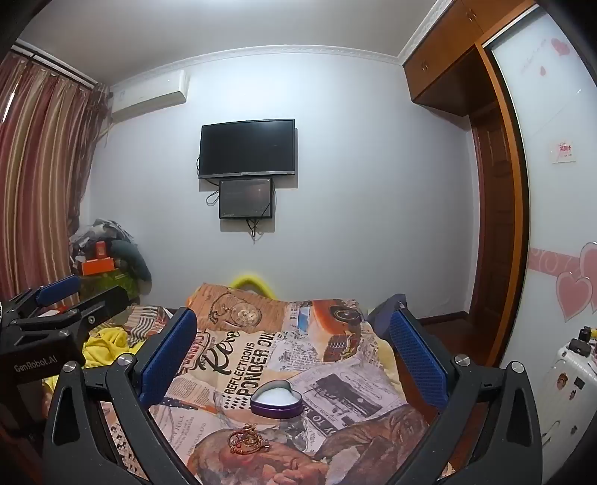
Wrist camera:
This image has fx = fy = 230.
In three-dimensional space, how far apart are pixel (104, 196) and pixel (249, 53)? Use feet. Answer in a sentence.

I'd say 6.4 ft.

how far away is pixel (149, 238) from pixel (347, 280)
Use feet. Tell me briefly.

Looks like 5.5 ft.

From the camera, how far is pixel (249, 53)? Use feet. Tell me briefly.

5.0 ft or so.

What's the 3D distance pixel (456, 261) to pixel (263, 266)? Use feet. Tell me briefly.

5.7 ft or so.

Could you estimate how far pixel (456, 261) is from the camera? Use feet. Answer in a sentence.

The camera is 5.7 ft from pixel (456, 261).

